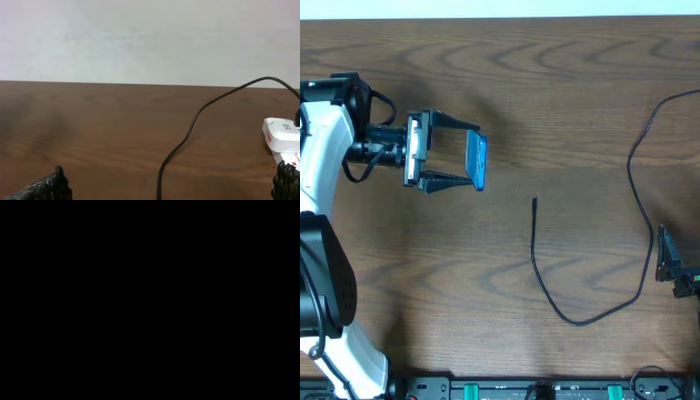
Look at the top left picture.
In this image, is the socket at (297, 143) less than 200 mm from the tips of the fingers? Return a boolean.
False

